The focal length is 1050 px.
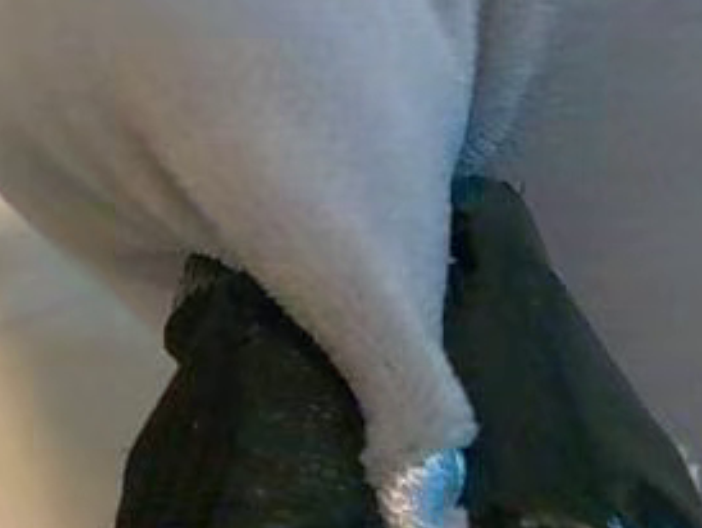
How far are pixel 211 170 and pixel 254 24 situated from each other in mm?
10

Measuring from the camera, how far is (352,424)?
0.214 ft

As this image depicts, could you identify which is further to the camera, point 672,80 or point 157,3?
point 672,80

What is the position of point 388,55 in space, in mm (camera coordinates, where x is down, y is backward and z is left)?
(-15, -73, -3)

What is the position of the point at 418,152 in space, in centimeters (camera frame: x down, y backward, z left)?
(-0.8, -7.2, -0.5)

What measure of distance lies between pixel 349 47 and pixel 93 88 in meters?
0.020

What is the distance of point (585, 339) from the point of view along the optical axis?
7.0 centimetres

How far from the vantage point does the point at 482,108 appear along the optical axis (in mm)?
96

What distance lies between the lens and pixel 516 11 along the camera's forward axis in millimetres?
96

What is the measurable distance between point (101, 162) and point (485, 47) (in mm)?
36

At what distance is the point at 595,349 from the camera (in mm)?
69

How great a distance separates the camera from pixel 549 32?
0.324 ft

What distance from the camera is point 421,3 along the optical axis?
80 mm

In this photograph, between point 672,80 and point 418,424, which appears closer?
point 418,424

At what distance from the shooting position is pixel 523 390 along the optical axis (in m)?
0.065

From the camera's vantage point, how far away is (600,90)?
10.1cm

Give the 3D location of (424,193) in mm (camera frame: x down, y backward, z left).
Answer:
(-5, -71, -5)

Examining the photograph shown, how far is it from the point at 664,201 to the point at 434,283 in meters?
0.040
